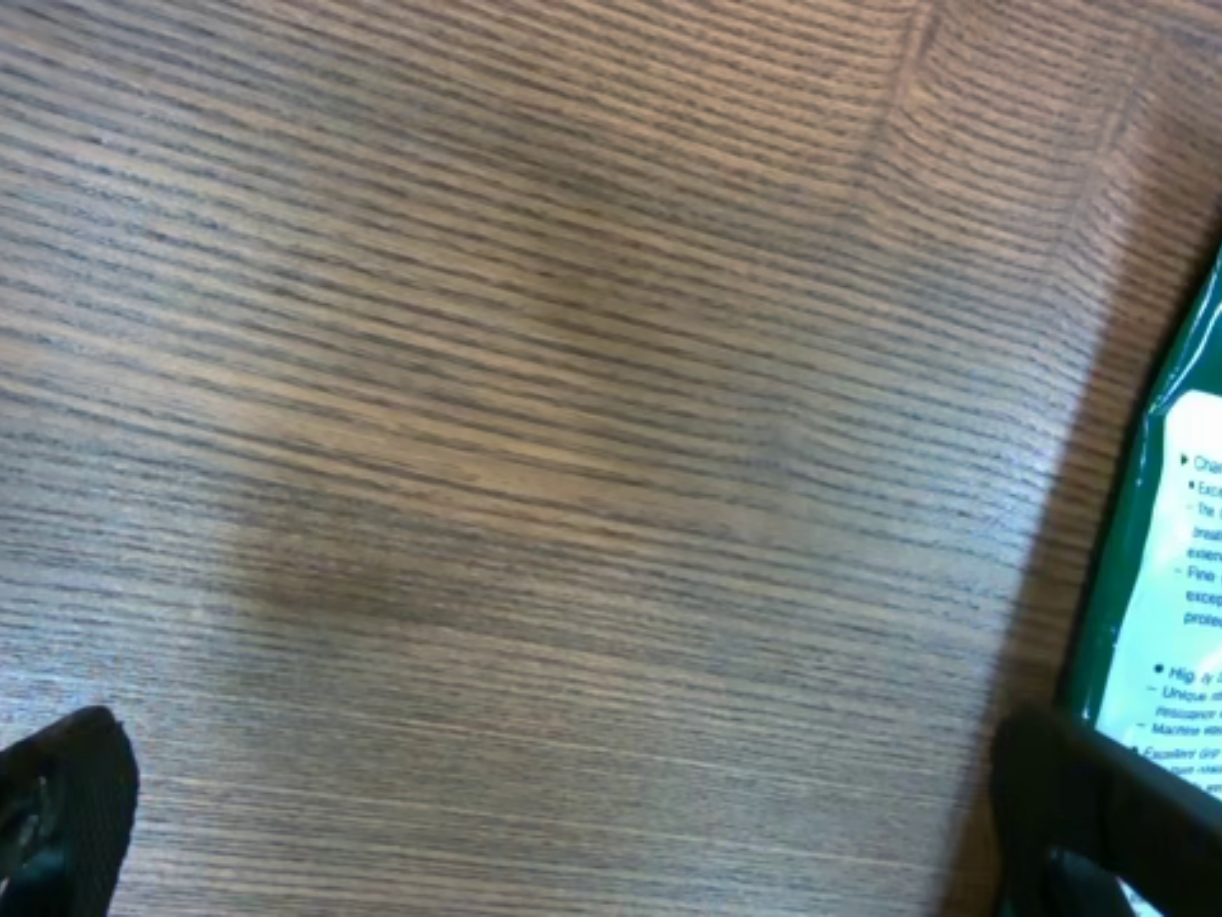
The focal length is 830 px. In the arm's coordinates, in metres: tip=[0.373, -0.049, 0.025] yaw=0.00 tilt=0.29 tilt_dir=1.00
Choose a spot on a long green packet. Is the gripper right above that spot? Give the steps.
Long green packet: pixel (1220, 676)
Where the gripper would land: (520, 621)
Gap right in the image ≈ 0.120 m
Gap up in the image ≈ -0.011 m
Image right, in the arm's axes = (cos(yaw), sin(yaw)) = (cos(0.00), sin(0.00)) = (1.000, 0.000)
Image up, in the arm's axes = (-sin(yaw), cos(yaw)) = (0.000, 1.000)
Move = gap right × image right + gap up × image up = 0.120 × (1.000, 0.000) + (-0.011) × (0.000, 1.000) = (0.120, -0.011) m
Target = tip + move = (0.373, -0.049) + (0.120, -0.011) = (0.493, -0.060) m
Length of the move = √(0.120² + (-0.011)²) = 0.121 m
Lined up (within 0.02 m)? 0.121 ≥ 0.02, so no
